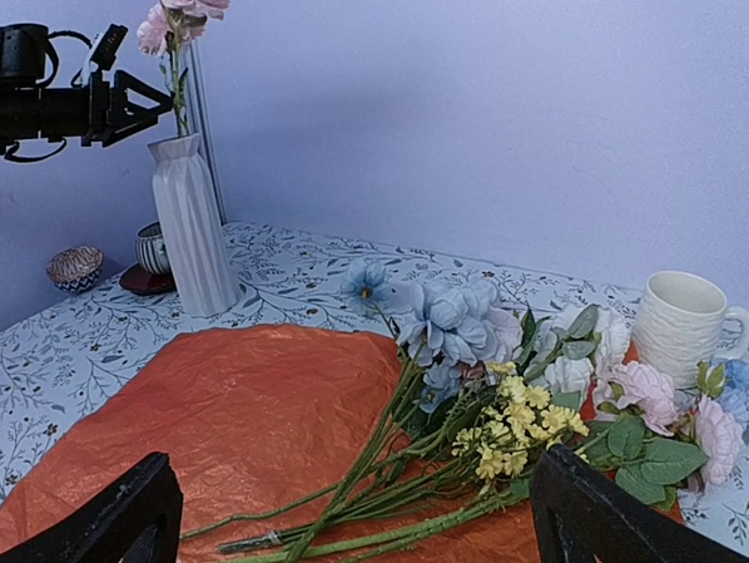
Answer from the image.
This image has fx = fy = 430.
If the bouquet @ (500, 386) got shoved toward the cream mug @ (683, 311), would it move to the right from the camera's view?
yes
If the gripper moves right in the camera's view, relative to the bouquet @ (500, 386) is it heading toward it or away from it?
toward it
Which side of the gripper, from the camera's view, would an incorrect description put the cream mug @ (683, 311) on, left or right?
left
